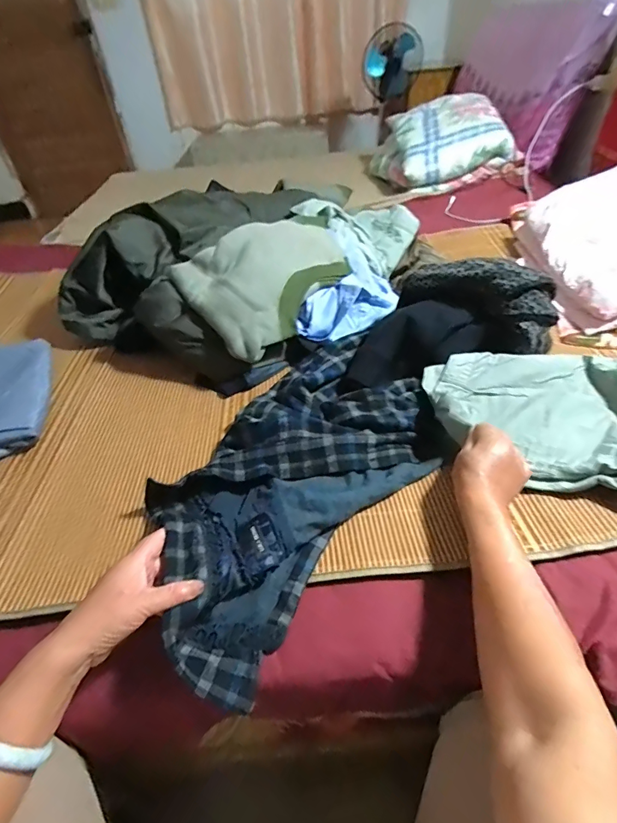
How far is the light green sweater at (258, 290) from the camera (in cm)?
78.1
